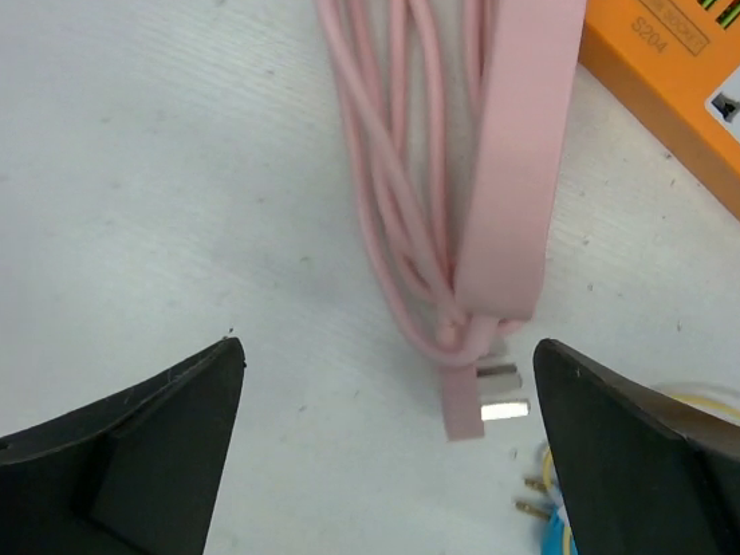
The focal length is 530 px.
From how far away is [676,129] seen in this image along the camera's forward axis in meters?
0.20

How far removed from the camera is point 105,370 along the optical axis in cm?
25.8

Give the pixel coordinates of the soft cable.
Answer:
(389, 160)

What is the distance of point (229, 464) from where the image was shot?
26.0 centimetres

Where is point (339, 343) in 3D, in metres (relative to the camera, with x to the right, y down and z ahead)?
(-0.014, 0.031, 0.245)

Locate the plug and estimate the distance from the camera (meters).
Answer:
(469, 390), 0.209 meters

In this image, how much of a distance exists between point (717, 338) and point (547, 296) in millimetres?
80

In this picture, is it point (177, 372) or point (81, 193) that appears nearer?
point (177, 372)

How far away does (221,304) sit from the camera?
247mm

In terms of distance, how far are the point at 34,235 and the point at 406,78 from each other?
18.5cm

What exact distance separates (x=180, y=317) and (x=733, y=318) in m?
0.25

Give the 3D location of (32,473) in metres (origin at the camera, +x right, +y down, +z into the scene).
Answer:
(-0.041, 0.024, 0.065)

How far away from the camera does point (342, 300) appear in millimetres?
242

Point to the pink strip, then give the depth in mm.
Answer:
(523, 160), 177 mm

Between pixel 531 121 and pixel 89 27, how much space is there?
0.19 metres

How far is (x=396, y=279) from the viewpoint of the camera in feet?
0.78

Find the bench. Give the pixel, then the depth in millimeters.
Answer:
(114, 160), 241 millimeters

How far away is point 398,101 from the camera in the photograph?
22.2 cm

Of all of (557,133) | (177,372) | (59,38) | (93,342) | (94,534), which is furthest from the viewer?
(93,342)

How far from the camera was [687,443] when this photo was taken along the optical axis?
7.2cm

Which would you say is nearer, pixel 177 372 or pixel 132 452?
pixel 132 452
